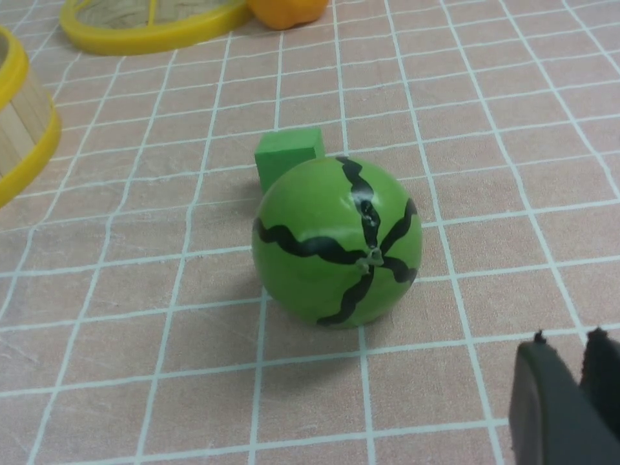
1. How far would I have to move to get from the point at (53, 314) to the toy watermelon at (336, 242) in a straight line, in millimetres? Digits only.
181
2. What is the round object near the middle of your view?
A toy watermelon
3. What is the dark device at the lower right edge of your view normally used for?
Gripping and picking up objects
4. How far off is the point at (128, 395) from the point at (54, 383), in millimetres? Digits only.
42
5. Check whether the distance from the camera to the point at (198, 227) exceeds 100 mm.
Yes
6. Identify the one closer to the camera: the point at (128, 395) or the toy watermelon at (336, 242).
toy watermelon at (336, 242)
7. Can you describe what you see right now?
A green toy watermelon with dark stripes sits in front of a green block on a pinkish surface with a pale grid, with yellow-rimmed round items and part of an orange object near the top and left edges.
